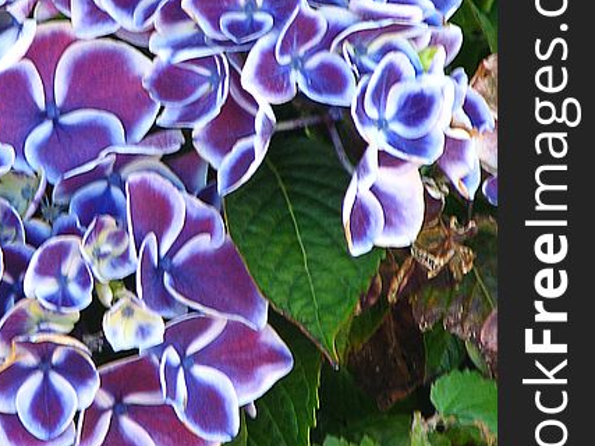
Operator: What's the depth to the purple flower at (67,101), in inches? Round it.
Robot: 18 inches.
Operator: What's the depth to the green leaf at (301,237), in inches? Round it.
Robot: 19 inches.
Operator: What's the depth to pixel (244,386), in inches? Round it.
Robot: 19 inches.
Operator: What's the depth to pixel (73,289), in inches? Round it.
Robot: 18 inches.
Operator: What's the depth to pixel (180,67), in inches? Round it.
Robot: 18 inches.
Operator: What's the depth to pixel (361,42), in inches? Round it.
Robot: 18 inches.
